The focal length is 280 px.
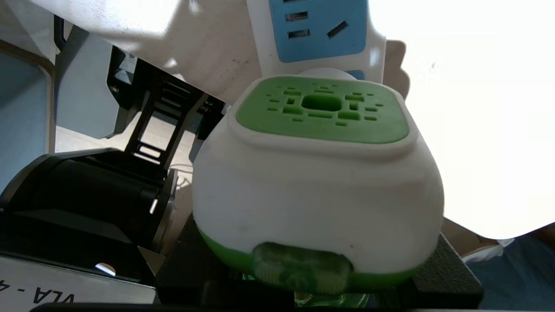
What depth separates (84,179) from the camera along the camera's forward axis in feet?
1.253

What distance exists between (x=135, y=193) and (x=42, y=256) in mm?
130

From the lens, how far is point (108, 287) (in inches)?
11.45

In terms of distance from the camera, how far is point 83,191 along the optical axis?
0.370 meters

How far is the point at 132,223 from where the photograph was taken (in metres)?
0.380

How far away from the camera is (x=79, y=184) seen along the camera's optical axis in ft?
1.226

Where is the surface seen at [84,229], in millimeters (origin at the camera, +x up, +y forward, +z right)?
(-89, 339, -240)

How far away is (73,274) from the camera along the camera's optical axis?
0.286 m

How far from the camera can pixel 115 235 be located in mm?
352

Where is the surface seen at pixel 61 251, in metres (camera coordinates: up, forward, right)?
(-0.103, 0.299, -0.237)

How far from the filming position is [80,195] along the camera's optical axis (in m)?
0.366

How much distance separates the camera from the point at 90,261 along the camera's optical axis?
303 mm

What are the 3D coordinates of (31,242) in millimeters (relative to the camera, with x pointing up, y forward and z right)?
(-92, 295, -266)
